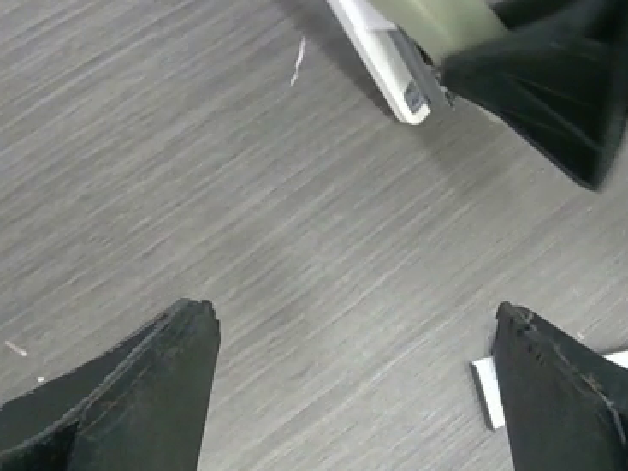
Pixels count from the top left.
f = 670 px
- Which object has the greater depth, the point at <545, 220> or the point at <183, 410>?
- the point at <545, 220>
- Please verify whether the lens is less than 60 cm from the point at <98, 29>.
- yes
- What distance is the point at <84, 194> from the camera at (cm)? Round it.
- 32 cm
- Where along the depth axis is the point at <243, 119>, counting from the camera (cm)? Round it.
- 33 cm
